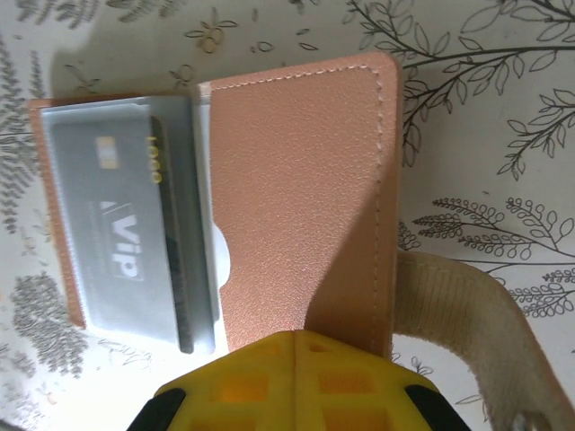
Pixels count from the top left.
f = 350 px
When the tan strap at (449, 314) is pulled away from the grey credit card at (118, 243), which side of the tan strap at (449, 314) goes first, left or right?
right

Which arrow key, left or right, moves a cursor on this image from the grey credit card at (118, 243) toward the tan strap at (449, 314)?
right

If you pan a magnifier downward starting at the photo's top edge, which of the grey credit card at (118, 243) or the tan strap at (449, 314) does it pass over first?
the grey credit card

